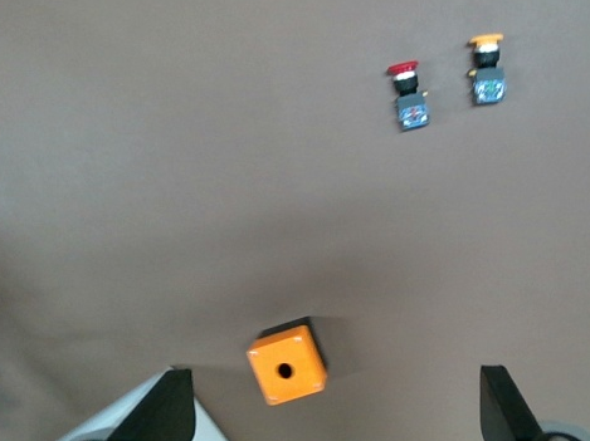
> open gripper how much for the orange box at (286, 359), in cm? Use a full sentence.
The physical width of the orange box at (286, 359) comes out to 8.3 centimetres.
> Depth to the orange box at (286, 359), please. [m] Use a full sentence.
In this image, the depth of the orange box at (286, 359) is roughly 0.597 metres.
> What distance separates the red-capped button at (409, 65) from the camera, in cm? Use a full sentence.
The z-distance from the camera to the red-capped button at (409, 65) is 56.8 centimetres.
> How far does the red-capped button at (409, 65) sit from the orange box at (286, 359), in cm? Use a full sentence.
The straight-line distance between the orange box at (286, 359) and the red-capped button at (409, 65) is 38.5 centimetres.
